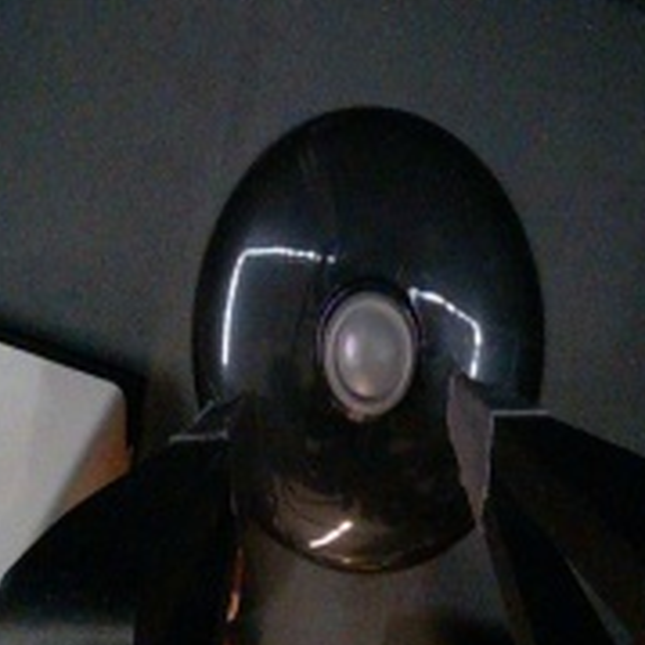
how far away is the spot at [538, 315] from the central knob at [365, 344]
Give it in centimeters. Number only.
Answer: 5.7
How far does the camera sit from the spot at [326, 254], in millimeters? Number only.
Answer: 173
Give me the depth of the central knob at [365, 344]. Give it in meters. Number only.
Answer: 0.160
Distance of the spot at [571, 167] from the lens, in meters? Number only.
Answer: 0.175
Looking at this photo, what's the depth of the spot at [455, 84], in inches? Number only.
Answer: 6.9
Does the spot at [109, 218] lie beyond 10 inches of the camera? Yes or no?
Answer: no
